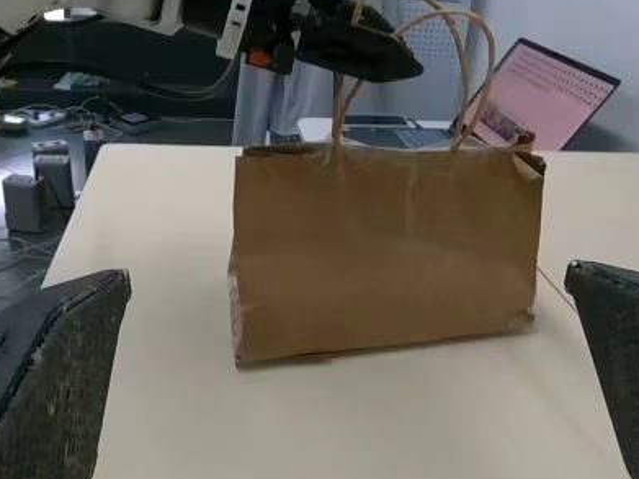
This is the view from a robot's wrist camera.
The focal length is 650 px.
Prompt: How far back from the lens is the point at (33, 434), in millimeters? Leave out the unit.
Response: 66

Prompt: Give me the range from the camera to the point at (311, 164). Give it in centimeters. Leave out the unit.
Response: 37.7

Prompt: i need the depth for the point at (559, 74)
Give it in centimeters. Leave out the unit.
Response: 108.3

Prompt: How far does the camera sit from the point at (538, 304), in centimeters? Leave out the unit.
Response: 48.8

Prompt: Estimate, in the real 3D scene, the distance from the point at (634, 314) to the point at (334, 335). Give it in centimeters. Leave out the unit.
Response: 31.1

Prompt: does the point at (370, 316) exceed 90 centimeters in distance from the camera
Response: No.

